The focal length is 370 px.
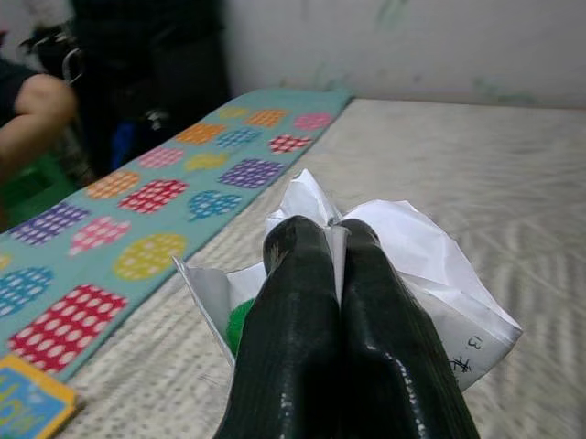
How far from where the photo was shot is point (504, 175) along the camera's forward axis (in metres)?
0.795

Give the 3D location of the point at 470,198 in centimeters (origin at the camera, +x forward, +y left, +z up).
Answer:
(73.4, -34.8, 3.9)

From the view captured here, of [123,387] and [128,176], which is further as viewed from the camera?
[128,176]

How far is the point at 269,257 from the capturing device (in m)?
0.089

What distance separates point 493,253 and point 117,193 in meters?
0.835

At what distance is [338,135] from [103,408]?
32.61 inches

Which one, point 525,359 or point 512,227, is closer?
point 525,359

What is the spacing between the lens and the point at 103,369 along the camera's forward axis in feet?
1.680

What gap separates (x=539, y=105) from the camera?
105.9 cm

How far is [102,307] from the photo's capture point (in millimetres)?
607

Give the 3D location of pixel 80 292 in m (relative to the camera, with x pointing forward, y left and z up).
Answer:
(0.646, 0.370, -0.129)

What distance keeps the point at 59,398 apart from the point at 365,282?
556mm

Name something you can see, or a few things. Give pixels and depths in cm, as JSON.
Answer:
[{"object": "crumpled white paper wrapper", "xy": [416, 262], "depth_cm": 10.8}]

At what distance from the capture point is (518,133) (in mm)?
928

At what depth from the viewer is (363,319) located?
0.203 feet

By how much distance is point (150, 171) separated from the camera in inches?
39.41

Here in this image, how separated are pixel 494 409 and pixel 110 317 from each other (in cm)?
54.0

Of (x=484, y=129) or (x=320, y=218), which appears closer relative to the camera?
(x=320, y=218)
